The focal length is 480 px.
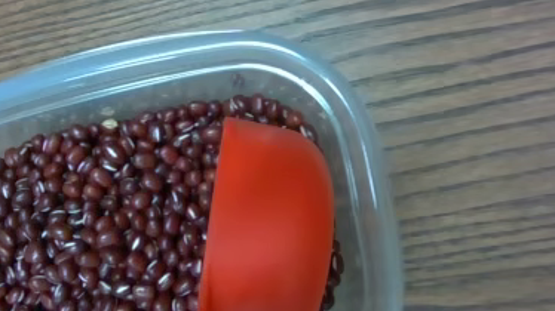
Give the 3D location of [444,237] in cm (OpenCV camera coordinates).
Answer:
(6.7, 3.4, 20.6)

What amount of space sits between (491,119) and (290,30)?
8.8cm

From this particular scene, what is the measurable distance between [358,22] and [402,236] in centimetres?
8.9

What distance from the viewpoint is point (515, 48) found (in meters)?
0.207

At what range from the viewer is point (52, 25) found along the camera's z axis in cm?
21.1

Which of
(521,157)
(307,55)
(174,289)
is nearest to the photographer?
(307,55)

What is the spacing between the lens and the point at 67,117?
0.519 feet

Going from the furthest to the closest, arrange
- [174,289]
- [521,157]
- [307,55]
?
[521,157] > [174,289] > [307,55]

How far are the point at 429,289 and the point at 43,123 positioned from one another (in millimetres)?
164

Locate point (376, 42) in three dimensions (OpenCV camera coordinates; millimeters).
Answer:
(39, -45, 208)

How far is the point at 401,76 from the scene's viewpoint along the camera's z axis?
0.680 feet

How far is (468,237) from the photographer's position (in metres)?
0.206

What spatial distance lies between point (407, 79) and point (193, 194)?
100 mm

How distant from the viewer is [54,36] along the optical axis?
21.1cm

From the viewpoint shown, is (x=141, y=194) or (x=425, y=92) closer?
(x=141, y=194)

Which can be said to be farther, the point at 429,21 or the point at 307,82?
the point at 429,21

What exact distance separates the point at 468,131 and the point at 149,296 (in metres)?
0.141

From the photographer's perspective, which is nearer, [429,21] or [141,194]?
[141,194]

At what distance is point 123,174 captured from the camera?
0.549ft

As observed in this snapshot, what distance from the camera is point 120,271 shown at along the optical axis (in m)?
0.160

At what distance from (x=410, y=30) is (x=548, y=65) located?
5.3 centimetres

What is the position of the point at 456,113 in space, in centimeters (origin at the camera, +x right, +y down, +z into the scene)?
(7.0, -1.6, 20.7)

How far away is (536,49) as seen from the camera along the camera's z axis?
8.14 inches
